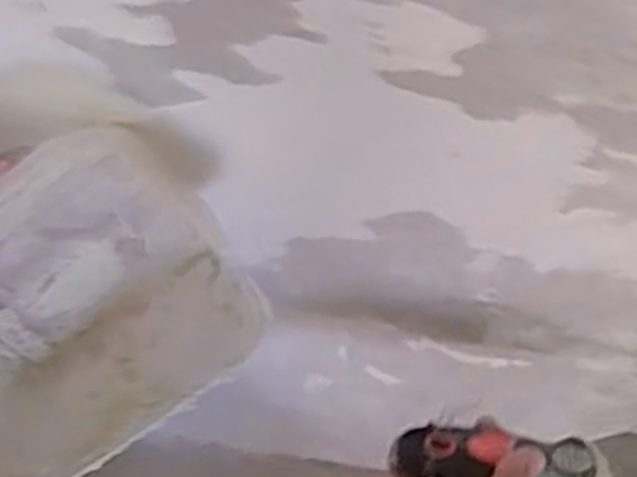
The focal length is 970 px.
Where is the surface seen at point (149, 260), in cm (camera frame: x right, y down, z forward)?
(-7.8, 1.0, 44.4)

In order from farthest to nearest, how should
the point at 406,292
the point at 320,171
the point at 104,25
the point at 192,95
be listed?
the point at 406,292
the point at 320,171
the point at 192,95
the point at 104,25

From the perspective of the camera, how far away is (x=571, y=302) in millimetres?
534

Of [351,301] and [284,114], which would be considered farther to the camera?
[351,301]

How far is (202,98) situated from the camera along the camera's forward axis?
0.378 metres

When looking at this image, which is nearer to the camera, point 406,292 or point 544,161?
point 544,161

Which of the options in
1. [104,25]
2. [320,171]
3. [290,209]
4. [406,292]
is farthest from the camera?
[406,292]

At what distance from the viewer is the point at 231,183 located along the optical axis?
444mm

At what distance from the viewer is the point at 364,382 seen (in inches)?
30.65

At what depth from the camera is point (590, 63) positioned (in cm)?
31.9

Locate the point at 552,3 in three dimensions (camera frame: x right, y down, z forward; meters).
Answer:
(0.068, -0.069, 0.290)

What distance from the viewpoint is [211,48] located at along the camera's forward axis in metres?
0.341

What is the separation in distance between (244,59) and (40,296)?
0.175 meters

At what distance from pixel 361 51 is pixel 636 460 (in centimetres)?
33.7

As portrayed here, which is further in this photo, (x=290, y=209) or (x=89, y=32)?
(x=290, y=209)

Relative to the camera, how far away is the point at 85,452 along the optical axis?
41.0 centimetres

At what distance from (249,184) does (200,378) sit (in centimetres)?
9.9

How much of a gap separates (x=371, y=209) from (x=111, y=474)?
101.8cm

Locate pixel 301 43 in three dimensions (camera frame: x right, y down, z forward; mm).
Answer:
(-6, -67, 329)

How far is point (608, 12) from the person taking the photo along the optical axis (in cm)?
29.1

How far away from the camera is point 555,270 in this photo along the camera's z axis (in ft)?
1.622

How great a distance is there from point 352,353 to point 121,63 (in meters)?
0.389

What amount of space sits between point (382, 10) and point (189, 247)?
175mm
